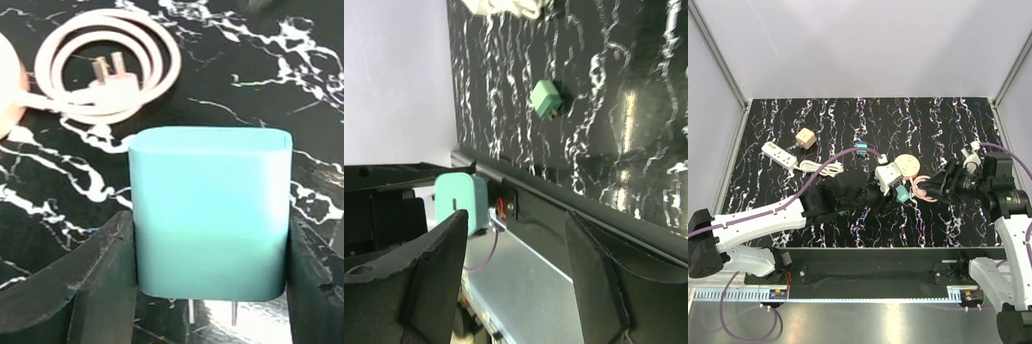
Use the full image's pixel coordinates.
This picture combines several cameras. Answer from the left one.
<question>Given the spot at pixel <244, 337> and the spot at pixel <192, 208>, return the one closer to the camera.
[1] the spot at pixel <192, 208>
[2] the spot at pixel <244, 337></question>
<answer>[1] the spot at pixel <192, 208></answer>
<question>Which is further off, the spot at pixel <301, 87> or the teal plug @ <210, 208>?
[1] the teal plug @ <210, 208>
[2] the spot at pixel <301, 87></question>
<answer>[2] the spot at pixel <301, 87></answer>
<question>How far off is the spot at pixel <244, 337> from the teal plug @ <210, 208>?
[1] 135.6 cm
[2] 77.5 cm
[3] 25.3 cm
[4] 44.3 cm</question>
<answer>[3] 25.3 cm</answer>
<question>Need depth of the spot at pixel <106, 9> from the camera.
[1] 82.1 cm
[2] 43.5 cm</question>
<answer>[2] 43.5 cm</answer>
